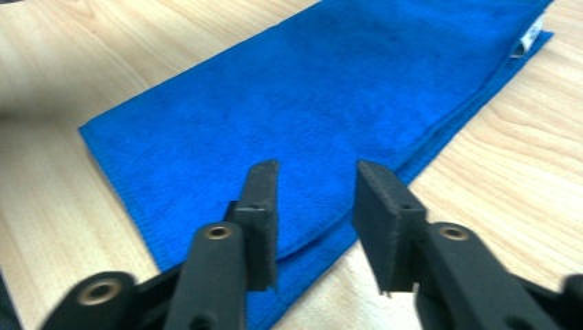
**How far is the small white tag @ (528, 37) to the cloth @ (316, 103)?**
15.1 centimeters.

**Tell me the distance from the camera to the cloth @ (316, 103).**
19.1 centimeters.

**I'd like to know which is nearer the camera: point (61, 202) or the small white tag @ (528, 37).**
Point (61, 202).

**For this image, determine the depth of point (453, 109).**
18.2 centimeters.

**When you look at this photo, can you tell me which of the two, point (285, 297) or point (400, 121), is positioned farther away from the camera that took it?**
Point (400, 121).

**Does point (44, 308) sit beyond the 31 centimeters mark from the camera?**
No.

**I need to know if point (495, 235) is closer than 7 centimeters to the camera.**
No.

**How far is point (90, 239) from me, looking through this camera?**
14.9 centimeters.

